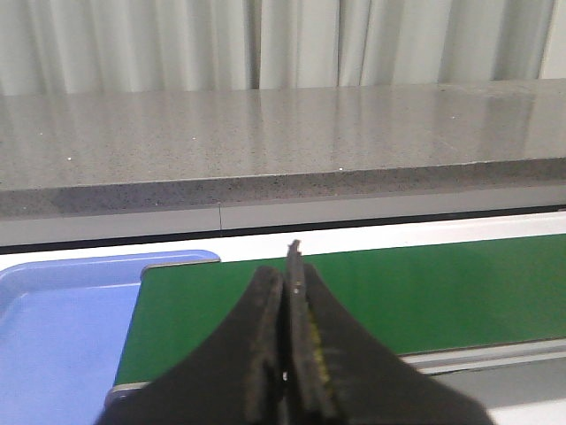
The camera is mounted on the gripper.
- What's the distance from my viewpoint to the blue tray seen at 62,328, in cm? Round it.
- about 45 cm
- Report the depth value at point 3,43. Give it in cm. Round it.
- about 93 cm
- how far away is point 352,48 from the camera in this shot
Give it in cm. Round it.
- about 102 cm
